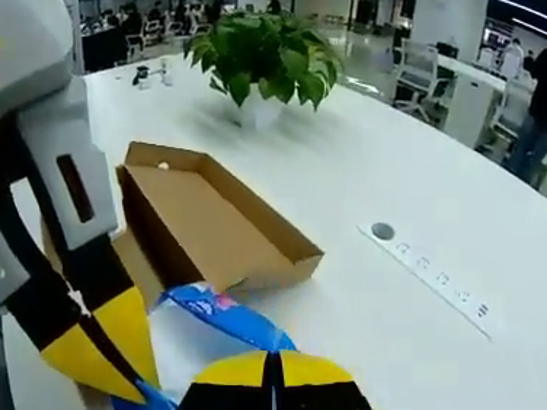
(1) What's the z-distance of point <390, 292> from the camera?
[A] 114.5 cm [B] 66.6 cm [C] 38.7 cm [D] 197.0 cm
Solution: C
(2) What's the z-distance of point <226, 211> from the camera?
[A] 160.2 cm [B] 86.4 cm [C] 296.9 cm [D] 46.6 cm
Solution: D
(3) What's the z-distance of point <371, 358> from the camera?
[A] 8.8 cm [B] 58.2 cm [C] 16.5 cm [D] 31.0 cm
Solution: D
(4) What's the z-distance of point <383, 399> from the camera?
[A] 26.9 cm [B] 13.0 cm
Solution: A
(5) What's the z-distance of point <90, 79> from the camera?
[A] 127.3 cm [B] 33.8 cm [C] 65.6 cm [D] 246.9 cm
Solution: A
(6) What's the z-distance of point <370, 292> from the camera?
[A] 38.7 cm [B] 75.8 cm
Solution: A
